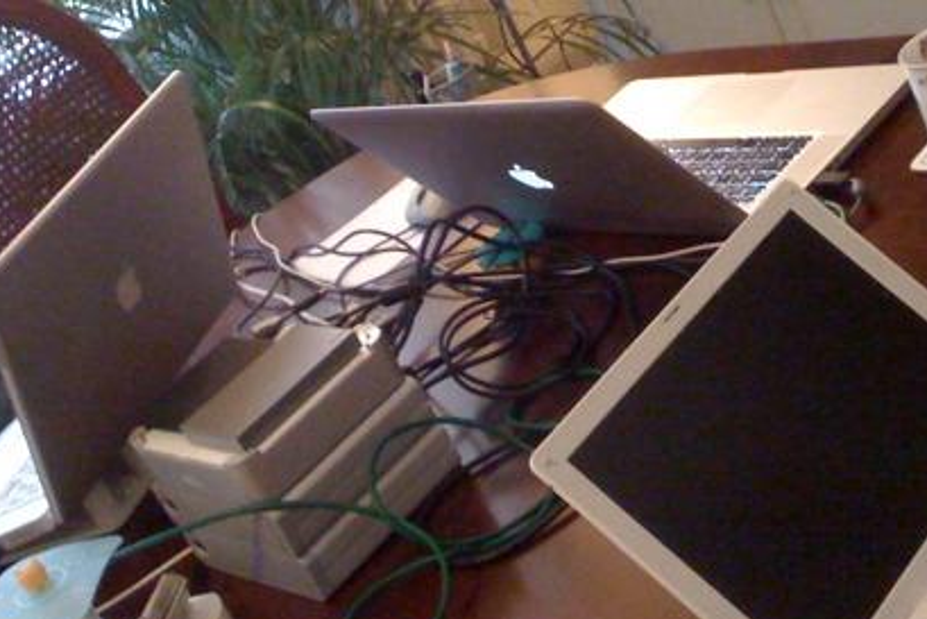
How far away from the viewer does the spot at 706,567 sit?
Close to 100.4 centimeters.

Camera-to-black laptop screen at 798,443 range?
About 104.1 centimeters.

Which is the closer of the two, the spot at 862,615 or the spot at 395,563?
The spot at 862,615 is nearer the lens.

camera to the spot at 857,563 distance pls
Looks like 102.7 centimeters.

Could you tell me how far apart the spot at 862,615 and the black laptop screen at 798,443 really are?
Somewhere around 9.0 centimeters.

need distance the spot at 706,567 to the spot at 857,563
About 7.9 centimeters, straight-line.

